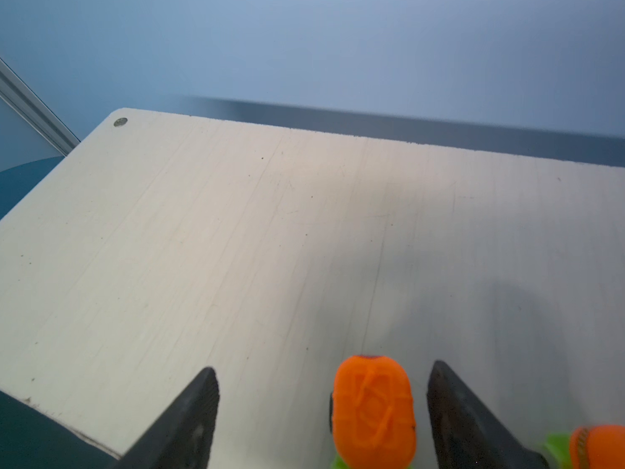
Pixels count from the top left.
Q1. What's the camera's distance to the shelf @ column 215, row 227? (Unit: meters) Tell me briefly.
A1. 0.172 m from the camera.

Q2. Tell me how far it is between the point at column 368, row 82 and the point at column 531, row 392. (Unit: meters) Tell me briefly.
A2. Looks like 0.277 m.

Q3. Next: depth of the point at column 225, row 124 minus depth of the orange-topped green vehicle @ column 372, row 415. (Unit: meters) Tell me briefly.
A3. Around 0.137 m, I think.

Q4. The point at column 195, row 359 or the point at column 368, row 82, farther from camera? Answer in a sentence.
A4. The point at column 368, row 82 lies farther out.

